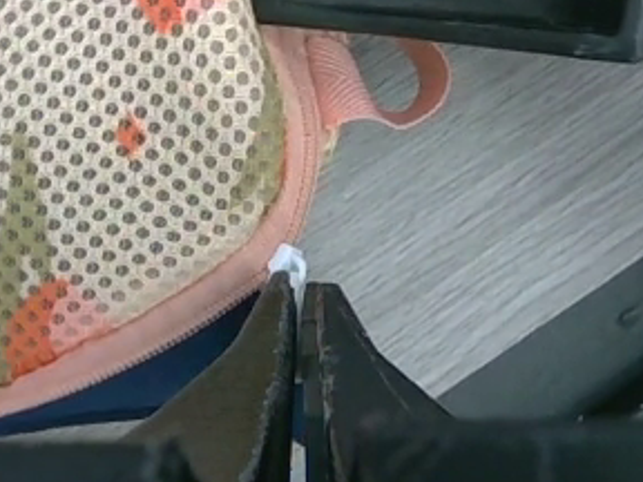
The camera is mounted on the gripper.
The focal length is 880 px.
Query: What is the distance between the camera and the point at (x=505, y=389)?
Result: About 27.6cm from the camera.
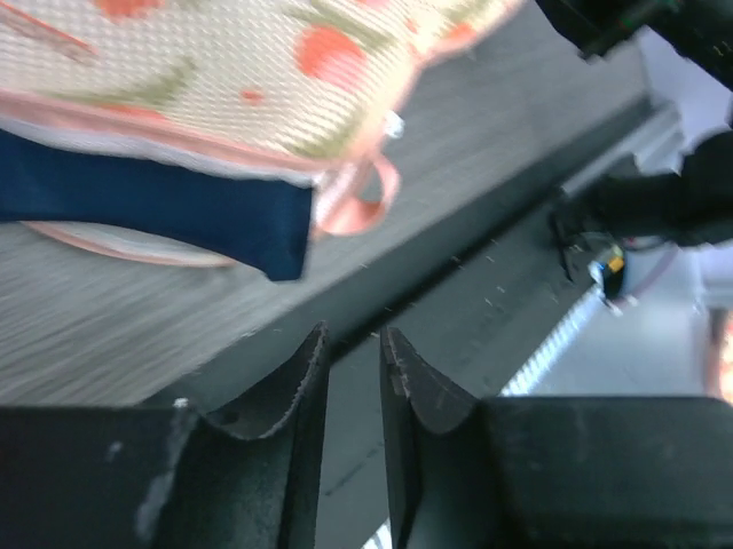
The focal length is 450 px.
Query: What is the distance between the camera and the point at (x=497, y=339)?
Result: About 33.2cm from the camera.
